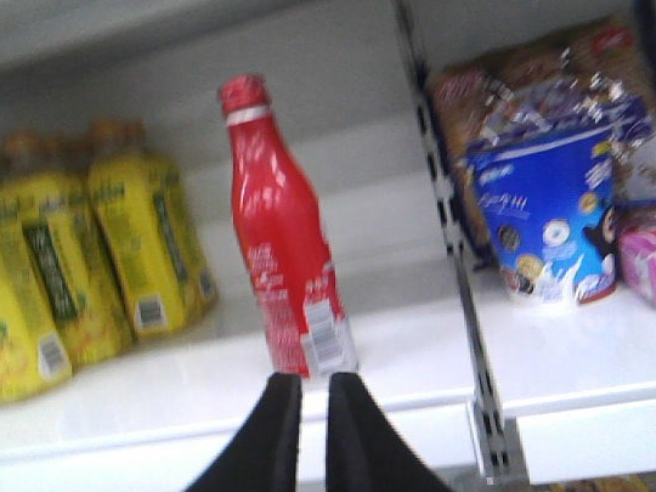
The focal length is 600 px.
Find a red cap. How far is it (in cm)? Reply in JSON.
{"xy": [244, 91], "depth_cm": 33.0}
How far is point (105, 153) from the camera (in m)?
0.560
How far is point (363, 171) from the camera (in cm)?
62.7
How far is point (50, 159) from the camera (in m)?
0.544
